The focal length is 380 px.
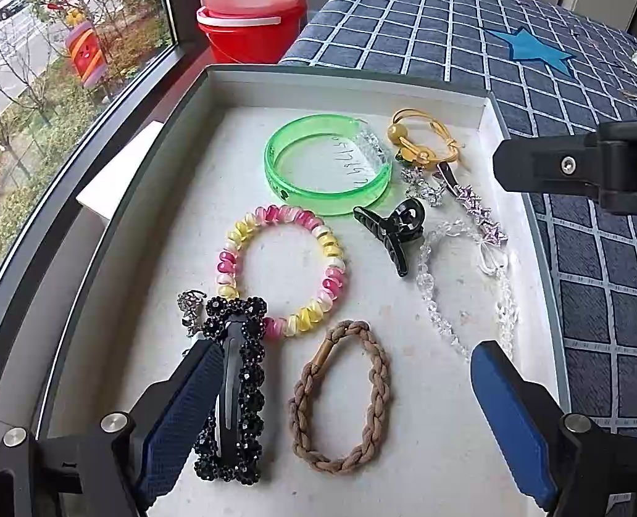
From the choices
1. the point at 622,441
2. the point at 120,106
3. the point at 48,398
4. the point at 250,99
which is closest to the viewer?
the point at 622,441

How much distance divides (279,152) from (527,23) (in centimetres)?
44.0

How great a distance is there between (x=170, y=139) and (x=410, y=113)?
0.16 metres

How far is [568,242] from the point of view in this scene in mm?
201

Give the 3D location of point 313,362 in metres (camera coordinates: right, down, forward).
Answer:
(-0.002, 0.044, 0.158)

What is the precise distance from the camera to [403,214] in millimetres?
185

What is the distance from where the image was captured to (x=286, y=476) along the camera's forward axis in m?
0.14

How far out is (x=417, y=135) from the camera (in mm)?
242

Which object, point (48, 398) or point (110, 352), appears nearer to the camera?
point (48, 398)

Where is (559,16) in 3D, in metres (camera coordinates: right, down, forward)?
(0.393, -0.402, 0.442)

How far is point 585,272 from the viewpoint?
188mm

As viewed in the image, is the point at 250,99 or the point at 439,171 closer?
the point at 439,171

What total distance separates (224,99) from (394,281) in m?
0.18

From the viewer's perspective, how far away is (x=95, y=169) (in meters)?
0.79

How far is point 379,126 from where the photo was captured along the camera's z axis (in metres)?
0.25

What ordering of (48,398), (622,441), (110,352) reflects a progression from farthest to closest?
(110,352) → (48,398) → (622,441)

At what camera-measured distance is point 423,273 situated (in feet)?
0.60

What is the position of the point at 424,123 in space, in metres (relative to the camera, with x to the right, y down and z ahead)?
(0.074, -0.095, 0.249)

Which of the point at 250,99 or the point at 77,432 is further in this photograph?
the point at 250,99

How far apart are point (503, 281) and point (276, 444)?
13.7 cm

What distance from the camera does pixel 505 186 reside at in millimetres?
122

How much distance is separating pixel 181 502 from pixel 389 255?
152 millimetres

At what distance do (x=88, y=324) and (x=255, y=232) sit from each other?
0.321 feet
